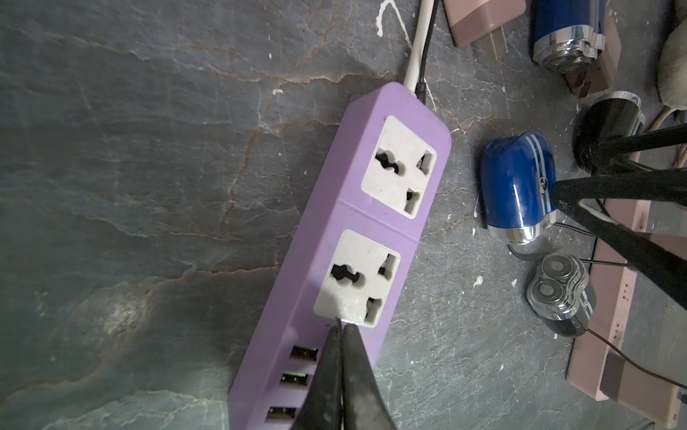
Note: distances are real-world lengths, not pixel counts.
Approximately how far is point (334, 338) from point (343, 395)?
1.8 cm

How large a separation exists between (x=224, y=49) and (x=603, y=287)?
41.1 centimetres

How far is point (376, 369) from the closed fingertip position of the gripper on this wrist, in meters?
0.074

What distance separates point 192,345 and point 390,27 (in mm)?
180

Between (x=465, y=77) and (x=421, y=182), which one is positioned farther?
(x=465, y=77)

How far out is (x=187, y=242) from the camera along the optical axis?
10.0 cm

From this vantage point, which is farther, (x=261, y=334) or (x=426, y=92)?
(x=426, y=92)

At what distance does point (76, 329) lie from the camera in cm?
8.6

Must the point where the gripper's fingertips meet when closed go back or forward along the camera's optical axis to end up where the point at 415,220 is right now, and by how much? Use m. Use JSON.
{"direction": "forward", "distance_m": 0.018}

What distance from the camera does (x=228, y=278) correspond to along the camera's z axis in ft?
0.353

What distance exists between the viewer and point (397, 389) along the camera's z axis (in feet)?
0.523

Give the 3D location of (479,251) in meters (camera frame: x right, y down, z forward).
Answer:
(0.107, 0.034, 0.188)

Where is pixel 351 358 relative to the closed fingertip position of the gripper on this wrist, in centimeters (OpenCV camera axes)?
(0.3, -0.4, -1.8)

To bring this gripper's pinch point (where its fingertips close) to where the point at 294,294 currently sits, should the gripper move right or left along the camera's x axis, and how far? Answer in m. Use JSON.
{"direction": "left", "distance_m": 0.019}

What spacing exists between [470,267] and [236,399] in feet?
0.556

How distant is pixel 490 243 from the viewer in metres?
0.194

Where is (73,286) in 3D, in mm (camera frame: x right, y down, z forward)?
(-96, 27, 85)

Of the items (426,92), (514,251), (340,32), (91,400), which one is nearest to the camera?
(91,400)

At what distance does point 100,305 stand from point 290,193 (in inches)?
3.20

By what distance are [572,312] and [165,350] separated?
0.935 feet

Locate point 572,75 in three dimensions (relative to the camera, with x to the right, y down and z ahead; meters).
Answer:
(0.213, -0.112, 0.221)

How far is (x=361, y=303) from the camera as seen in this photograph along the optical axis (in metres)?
0.103

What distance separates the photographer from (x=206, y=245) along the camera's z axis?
0.338ft

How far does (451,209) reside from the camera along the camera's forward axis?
170mm

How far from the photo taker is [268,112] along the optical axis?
0.361 ft

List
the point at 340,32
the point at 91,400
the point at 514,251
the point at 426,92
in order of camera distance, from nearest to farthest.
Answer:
the point at 91,400 < the point at 340,32 < the point at 426,92 < the point at 514,251

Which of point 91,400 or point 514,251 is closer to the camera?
point 91,400
